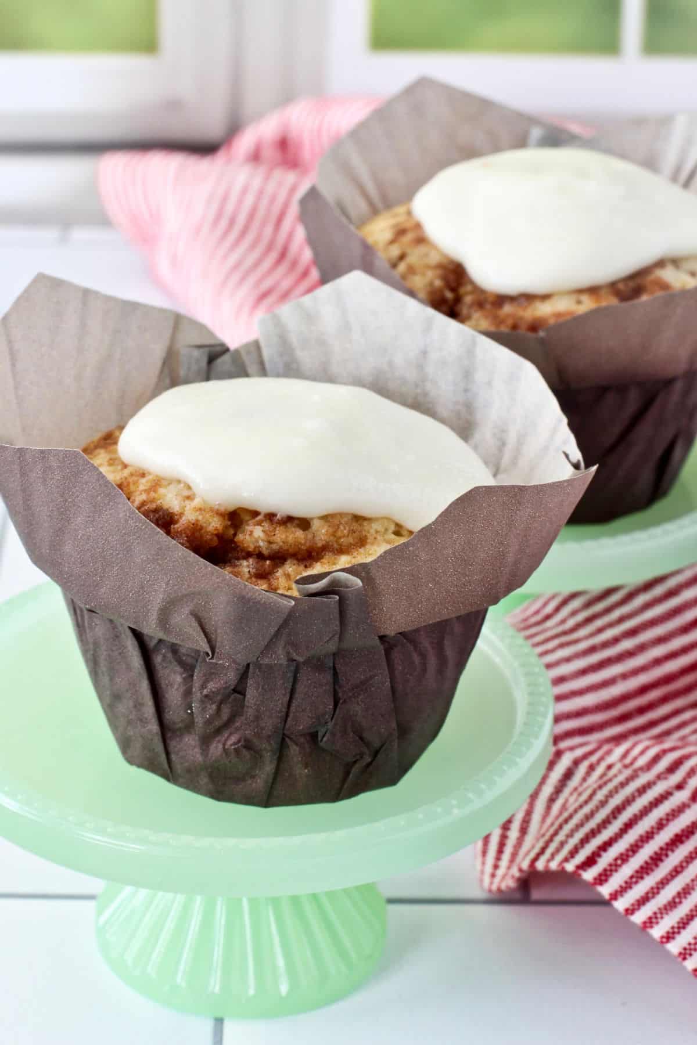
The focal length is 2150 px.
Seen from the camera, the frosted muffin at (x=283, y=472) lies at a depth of 35.9 cm.
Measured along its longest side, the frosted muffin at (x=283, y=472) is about 7.0 cm.
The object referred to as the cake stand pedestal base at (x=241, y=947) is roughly 5.1 cm long.
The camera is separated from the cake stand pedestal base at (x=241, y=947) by 38.6 cm.
